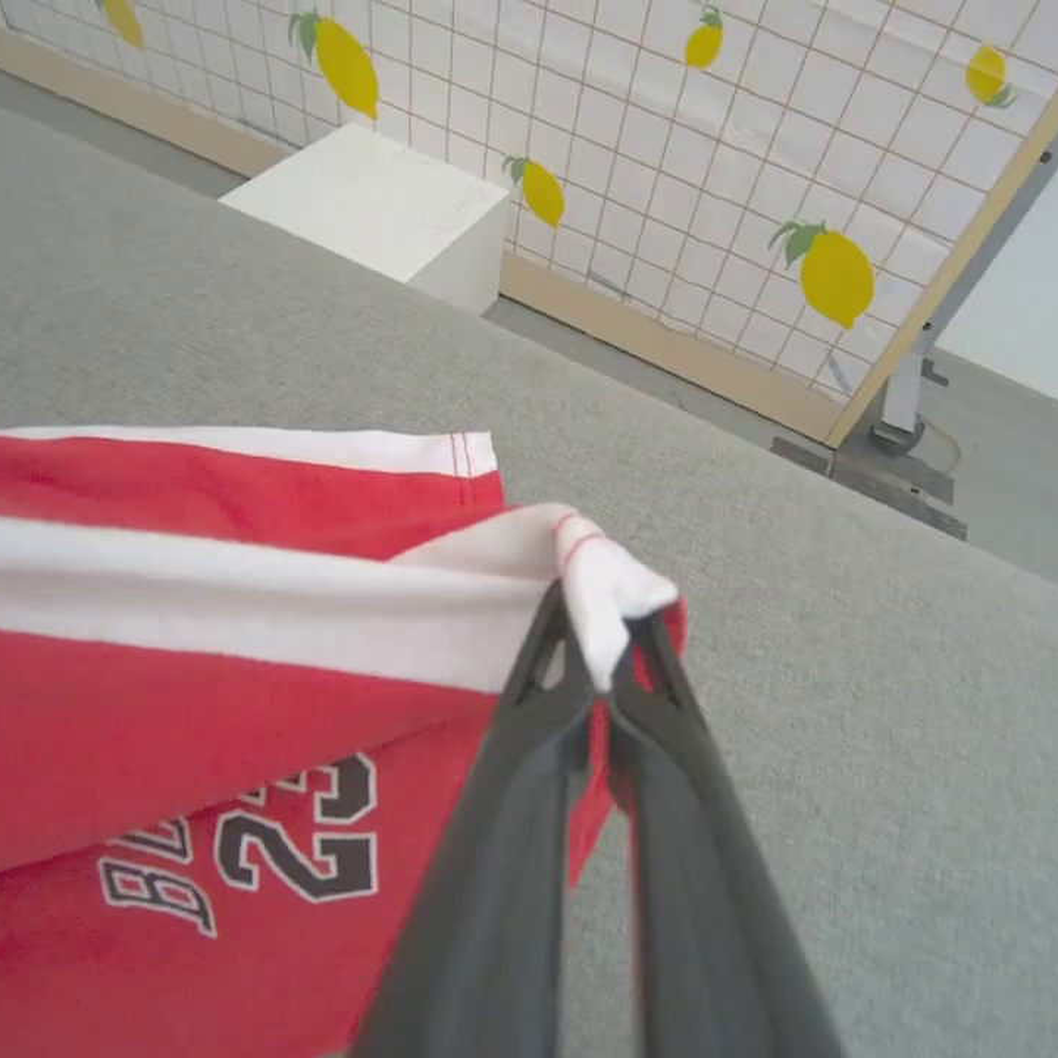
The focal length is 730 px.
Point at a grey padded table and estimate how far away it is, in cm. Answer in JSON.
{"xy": [952, 766], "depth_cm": 25.9}
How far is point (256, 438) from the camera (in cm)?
27.4
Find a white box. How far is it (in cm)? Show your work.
Location: (372, 207)
Edge pixels: (283, 159), (501, 255)
Size in the image = sqrt((501 - 283)**2 + (255 - 159)**2) = 238 px
Real size ~ 25.4 cm
Distance = focal length * real size / size in the image = 730 * 25.4 / 238 = 77.9 cm
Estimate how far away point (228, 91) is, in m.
0.886
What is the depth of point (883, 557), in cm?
31.9
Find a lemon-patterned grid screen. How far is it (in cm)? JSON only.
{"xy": [659, 134], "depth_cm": 71.0}
